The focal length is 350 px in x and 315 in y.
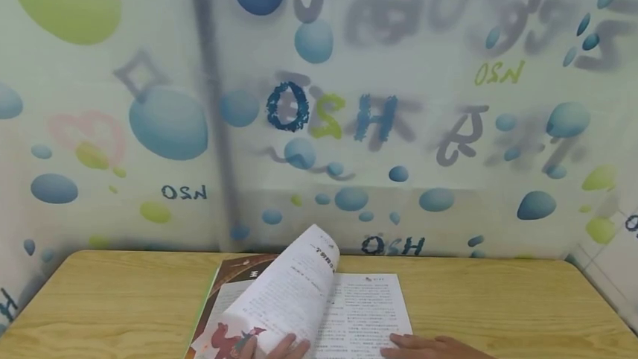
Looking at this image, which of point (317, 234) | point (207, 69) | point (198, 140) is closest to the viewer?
point (207, 69)

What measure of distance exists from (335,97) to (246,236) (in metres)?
0.352

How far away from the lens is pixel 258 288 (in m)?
0.526

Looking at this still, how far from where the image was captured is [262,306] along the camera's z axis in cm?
50.5

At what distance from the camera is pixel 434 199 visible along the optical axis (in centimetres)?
61.4

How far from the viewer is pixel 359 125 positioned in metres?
0.536

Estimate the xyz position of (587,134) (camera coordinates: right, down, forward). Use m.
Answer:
(0.414, -0.077, 0.556)

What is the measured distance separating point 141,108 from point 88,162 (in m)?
0.156

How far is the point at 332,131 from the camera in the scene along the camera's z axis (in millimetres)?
549

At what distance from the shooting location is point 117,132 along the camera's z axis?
54.4cm

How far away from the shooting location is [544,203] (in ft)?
2.019

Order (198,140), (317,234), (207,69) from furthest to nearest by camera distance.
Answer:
1. (317,234)
2. (198,140)
3. (207,69)

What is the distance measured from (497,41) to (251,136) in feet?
1.229

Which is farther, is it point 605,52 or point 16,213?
point 16,213

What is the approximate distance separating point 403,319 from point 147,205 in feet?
1.622

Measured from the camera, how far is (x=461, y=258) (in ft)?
2.334

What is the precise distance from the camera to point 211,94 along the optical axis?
1.676 ft

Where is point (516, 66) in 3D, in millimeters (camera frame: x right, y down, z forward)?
(276, -174, 506)

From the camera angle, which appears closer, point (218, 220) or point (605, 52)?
point (605, 52)

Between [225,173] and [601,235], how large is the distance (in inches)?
26.95

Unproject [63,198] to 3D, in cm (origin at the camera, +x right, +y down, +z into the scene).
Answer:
(-44.7, 3.6, 60.9)

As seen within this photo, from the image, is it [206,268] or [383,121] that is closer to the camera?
[383,121]

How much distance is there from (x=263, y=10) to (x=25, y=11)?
293 millimetres
